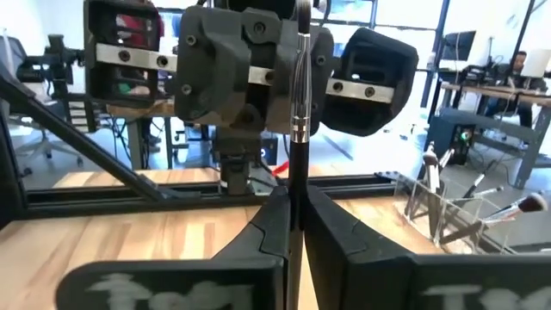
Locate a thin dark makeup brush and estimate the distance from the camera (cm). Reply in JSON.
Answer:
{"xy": [300, 102], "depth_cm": 9.4}

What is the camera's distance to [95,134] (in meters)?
1.587

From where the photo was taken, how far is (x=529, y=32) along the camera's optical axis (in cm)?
314.6

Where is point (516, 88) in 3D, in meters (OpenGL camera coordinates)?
(2.459, 0.640, -2.797)

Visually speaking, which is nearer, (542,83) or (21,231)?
(21,231)

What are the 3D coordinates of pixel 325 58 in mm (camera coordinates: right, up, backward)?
(27, 48, -145)

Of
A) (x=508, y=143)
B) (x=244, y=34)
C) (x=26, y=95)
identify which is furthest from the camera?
(x=508, y=143)

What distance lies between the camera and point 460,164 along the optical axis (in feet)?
9.984

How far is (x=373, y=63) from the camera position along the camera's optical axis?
17.4cm

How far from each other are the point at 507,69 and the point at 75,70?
13.188 ft

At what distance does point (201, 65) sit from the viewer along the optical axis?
13.6 centimetres

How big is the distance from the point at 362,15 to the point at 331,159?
2.953 m

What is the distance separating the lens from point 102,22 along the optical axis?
0.492ft

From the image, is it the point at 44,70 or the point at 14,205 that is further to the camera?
the point at 44,70

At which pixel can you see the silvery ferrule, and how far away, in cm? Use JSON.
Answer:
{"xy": [300, 129], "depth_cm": 9.6}

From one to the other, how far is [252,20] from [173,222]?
39.2 cm

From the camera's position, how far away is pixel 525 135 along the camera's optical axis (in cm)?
253.5

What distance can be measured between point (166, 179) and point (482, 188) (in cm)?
289.1

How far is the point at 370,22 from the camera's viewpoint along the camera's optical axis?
459.0cm
